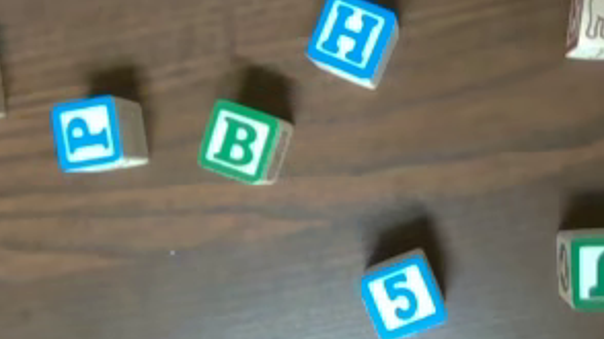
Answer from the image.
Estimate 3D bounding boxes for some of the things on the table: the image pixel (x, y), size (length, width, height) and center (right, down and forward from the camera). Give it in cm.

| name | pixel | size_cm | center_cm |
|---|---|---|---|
| wooden alphabet block | [243, 144] | [3.3, 3.1, 3.1] | [-2.3, -1.1, 30.8] |
| wooden alphabet block | [95, 134] | [3.2, 3.1, 3.1] | [-9.1, -1.4, 32.0] |

